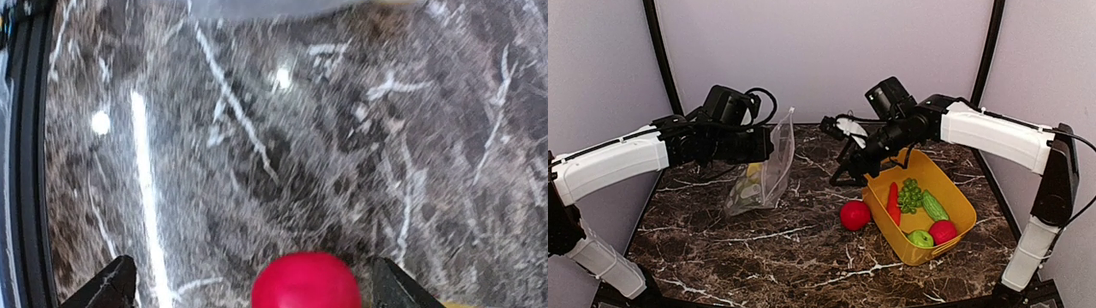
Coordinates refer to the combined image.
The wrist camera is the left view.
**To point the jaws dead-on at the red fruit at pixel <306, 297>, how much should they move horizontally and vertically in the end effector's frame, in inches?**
1.3 to the right / 3.9 down

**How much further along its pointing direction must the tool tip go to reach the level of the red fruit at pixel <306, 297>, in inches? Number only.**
2.1

